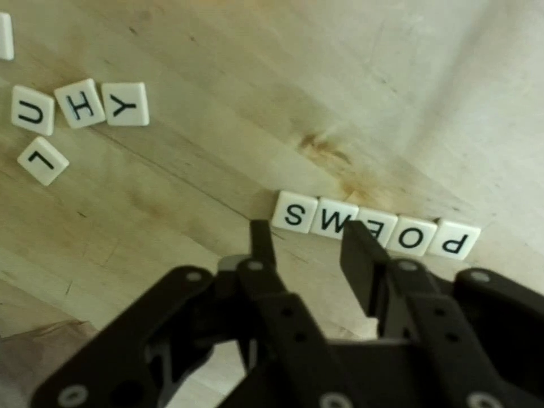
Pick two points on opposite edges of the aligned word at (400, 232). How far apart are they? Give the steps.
Real size ≈ 9.4 cm
Edge pixels: (275, 210), (473, 245)
Size in the image = sqrt((473 - 275)^2 + (245 - 210)^2) = 201 px
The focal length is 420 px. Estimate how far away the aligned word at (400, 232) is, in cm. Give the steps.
Depth = focal length * real size / size in the image = 420 * 9.4 / 201 = 19.6 cm
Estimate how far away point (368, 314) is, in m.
0.142
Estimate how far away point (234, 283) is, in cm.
12.6
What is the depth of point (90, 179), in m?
0.208
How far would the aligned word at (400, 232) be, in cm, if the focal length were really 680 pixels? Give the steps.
Depth = focal length * real size / size in the image = 680 * 9.4 / 201 = 31.8 cm
